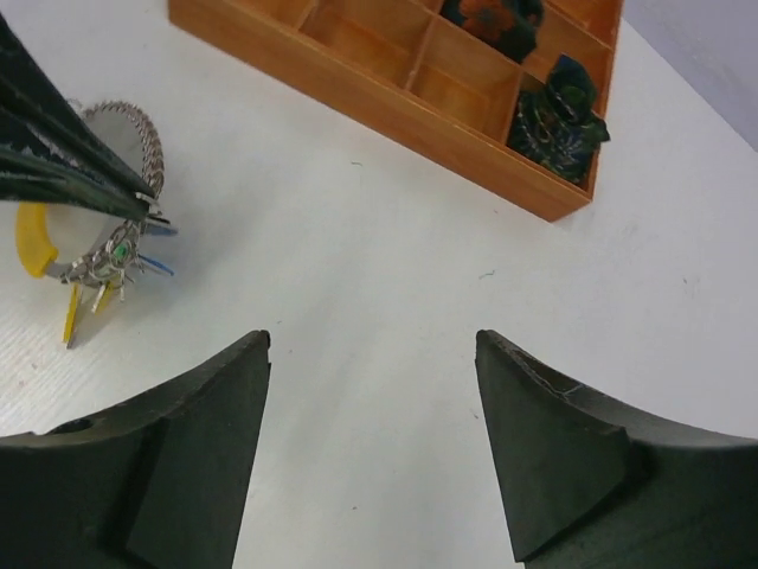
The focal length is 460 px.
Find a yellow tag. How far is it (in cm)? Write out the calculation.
Location: (36, 243)
Opposite edges: (15, 244), (47, 236)
Size in the image = √((47 - 15)² + (244 - 236)²) = 33 px
Real size ≈ 1.7 cm
Depth = focal length · real size / size in the image = 460 · 1.7 / 33 = 23.7 cm
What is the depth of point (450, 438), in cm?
32.8
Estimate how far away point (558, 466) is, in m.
0.08
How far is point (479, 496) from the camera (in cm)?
32.6
